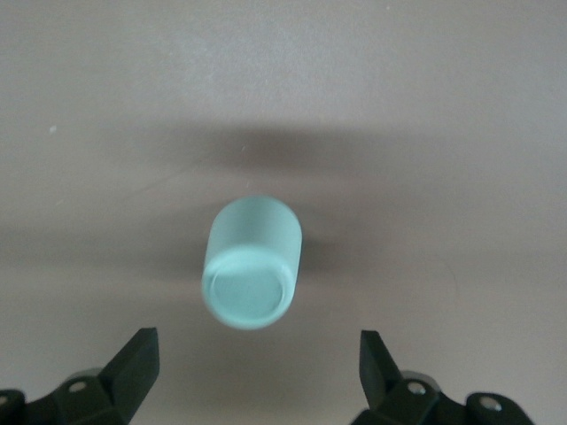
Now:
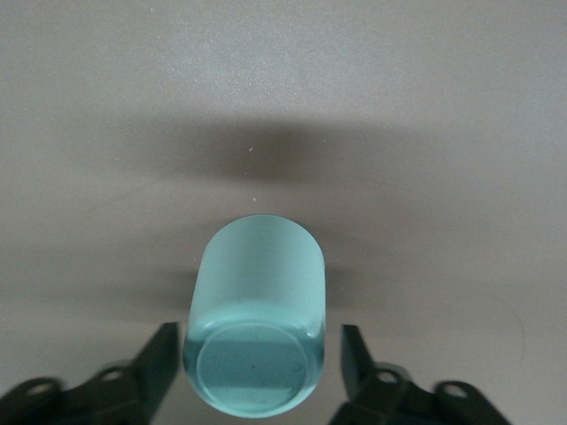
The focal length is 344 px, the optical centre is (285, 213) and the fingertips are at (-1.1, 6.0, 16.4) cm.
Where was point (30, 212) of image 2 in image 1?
[81, 200]
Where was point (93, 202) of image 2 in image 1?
[128, 191]
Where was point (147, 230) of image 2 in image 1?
[169, 210]
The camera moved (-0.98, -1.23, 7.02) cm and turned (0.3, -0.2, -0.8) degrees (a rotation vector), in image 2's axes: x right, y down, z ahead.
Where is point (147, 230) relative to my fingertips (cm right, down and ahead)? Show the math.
In image 1: (169, 210)
Lens distortion: small
Without the rotation = (169, 210) rotated by (-0.3, 0.2, 0.8) degrees = (170, 210)
Disparity in x = 170 - 147 = 23 px
Pixels from centre = 170 - 285 = -115 px
Depth = (focal length * move right - pixels from centre * move ahead) / disparity = (344 * (-0.98) - (-115) * 7.02) / 23 = (-337.12 - (-807.3)) / 23 = 470.18 / 23 = 20.4 cm
Right of the camera = (x - centre x) * depth / focal length = (147 - 285) * 20.4 / 344 = -8.2 cm
Down from the camera = (y - centre y) * depth / focal length = (230 - 213) * 20.4 / 344 = 1.0 cm
From the fingertips = (right, down, depth) - fingertips = (-8.2, 1.0, 20.4) - (-1.1, 6.0, 16.4) = (-7.1, -5.0, 4.0) cm
Would the fingertips close on that exact spot? no
